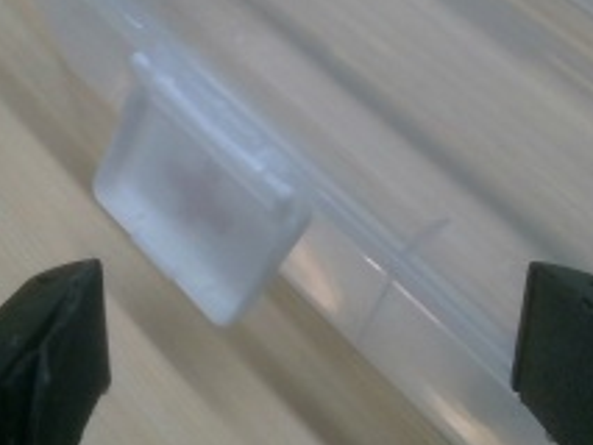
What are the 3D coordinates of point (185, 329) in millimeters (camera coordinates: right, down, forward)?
(-44, 42, 235)

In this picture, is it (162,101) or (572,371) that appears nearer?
(572,371)

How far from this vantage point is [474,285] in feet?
0.823

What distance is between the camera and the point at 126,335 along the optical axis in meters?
0.232

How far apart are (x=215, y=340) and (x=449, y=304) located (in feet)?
0.368

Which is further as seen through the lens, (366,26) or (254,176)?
(366,26)

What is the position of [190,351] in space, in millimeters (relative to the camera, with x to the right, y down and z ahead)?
(-41, 50, 231)

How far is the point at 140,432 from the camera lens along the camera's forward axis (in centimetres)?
21.7

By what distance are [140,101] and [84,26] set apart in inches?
2.52

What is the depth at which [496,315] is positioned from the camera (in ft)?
0.806

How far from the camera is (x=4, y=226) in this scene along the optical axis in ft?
0.814

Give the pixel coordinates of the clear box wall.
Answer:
[502,340]

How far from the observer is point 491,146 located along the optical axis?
27.9 centimetres

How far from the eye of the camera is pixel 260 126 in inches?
6.23

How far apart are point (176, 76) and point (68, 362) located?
105 mm

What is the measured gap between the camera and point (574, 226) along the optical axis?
0.869 feet

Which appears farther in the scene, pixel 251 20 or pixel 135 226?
pixel 251 20
